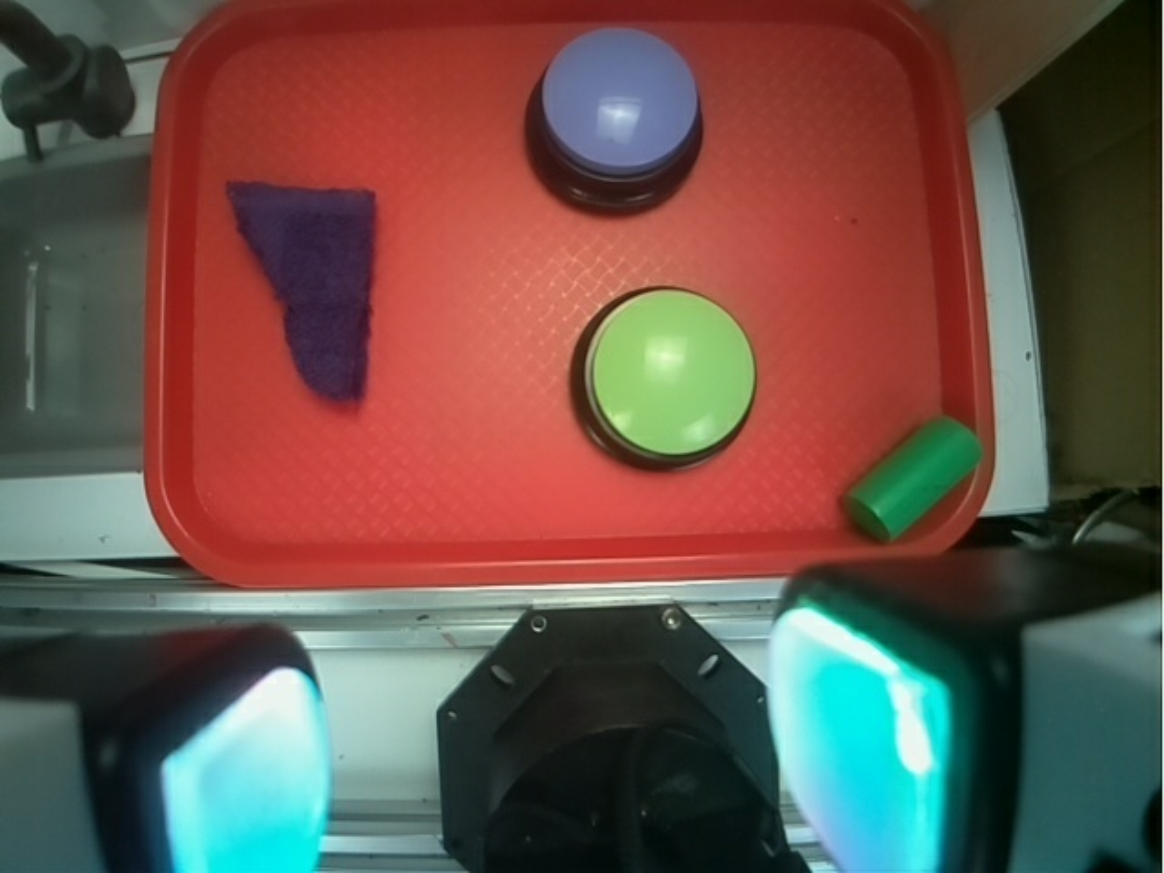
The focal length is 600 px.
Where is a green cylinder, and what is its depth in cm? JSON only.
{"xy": [910, 477], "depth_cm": 27.8}
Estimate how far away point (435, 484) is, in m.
0.289
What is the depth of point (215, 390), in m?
0.287
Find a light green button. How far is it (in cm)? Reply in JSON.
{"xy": [672, 377], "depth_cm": 26.2}
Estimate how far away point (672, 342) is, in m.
0.262
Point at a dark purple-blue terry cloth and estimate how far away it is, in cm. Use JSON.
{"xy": [313, 277], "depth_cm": 28.5}
